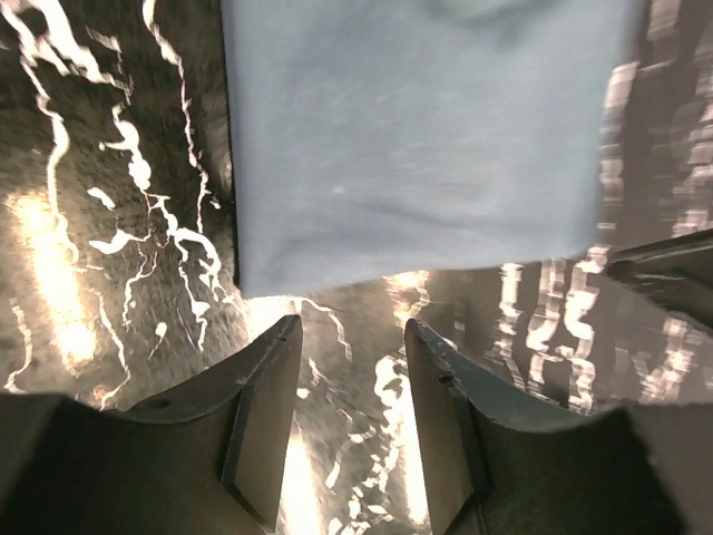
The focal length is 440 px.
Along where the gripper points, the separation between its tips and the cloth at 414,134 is 4.7 in.
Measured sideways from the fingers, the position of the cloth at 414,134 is 1.2 in right.
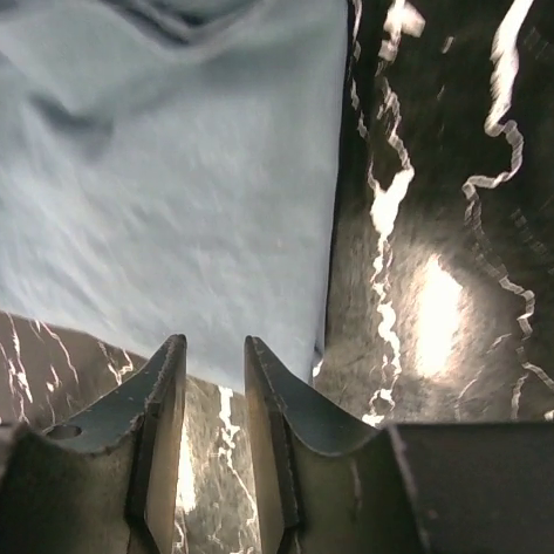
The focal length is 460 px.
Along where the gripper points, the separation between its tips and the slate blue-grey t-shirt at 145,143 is 4.0 in.
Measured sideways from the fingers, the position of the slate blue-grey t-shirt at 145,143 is 1.2 in left.
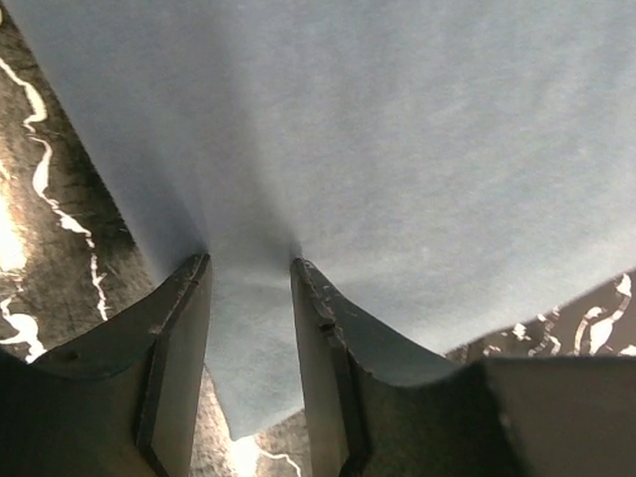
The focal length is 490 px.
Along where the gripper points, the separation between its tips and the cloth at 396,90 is 1.2 in.
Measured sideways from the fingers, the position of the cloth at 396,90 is 1.6 in right.
